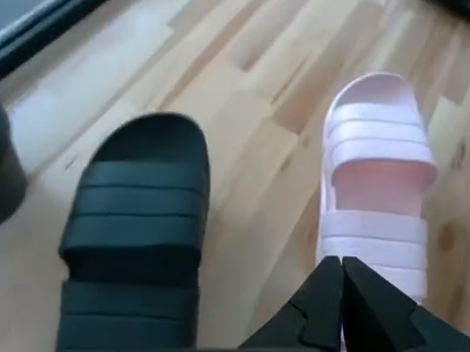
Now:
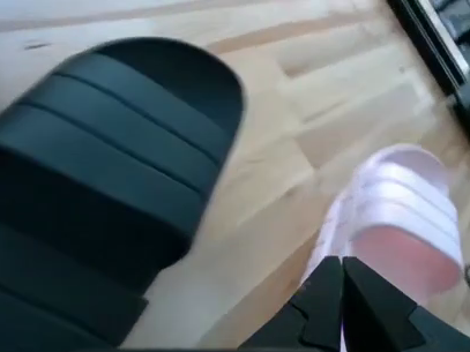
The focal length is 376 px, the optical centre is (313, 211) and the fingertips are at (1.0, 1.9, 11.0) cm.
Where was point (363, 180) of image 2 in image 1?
[327, 130]
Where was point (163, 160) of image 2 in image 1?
[162, 209]
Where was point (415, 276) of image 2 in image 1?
[395, 187]
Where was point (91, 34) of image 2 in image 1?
[96, 132]
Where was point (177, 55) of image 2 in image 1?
[145, 128]
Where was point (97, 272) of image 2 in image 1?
[161, 286]
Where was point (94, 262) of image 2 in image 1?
[156, 282]
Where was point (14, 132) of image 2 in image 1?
[77, 235]
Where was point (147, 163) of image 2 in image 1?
[154, 215]
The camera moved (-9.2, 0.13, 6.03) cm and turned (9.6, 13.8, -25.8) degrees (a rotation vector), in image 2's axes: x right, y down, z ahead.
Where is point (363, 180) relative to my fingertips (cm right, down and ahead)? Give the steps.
Same point in image 1: (327, 130)
Lens distortion: small
Without the rotation = (327, 130) rotated by (-9.6, -13.8, 25.8) degrees = (259, 186)
Shift in x = 259 − 363 = -104 px
Pixels from centre = 259 − 313 = -54 px
Depth = (focal length × move right − pixels from centre × move ahead) ÷ shift = (376 × (-9.2) − (-54) × 6.03) ÷ (-104) = (-3459.2 − (-325.62)) ÷ (-104) = -3133.58 ÷ (-104) = 30.1 cm
Right of the camera = (x − centre x) × depth ÷ focal length = (363 − 313) × 30.1 ÷ 376 = 4.0 cm
Down from the camera = (y − centre y) × depth ÷ focal length = (180 − 211) × 30.1 ÷ 376 = -2.5 cm
From the fingertips = (right, down, depth) − fingertips = (4.0, -2.5, 30.1) − (1.0, 1.9, 11.0) = (3.0, -4.4, 19.1) cm
If I closed now, would that point be between the fingertips? no
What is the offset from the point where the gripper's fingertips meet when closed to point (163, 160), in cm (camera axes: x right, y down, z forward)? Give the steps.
Same point in image 1: (162, 209)
Lens distortion: small
Without the rotation = (162, 209) rotated by (-9.6, -13.8, 25.8) degrees = (51, 178)
Shift in x = 51 − 163 = -112 px
Pixels from centre = 51 − 313 = -262 px
Depth = (focal length × move right − pixels from centre × move ahead) ÷ shift = (376 × (-9.2) − (-262) × 6.03) ÷ (-112) = (-3459.2 − (-1579.86)) ÷ (-112) = -1879.34 ÷ (-112) = 16.8 cm
Right of the camera = (x − centre x) × depth ÷ focal length = (163 − 313) × 16.8 ÷ 376 = -6.7 cm
Down from the camera = (y − centre y) × depth ÷ focal length = (160 − 211) × 16.8 ÷ 376 = -2.3 cm
From the fingertips = (right, down, depth) − fingertips = (-6.7, -2.3, 16.8) − (1.0, 1.9, 11.0) = (-7.7, -4.2, 5.8) cm
If I closed now, would that point be between the fingertips? no
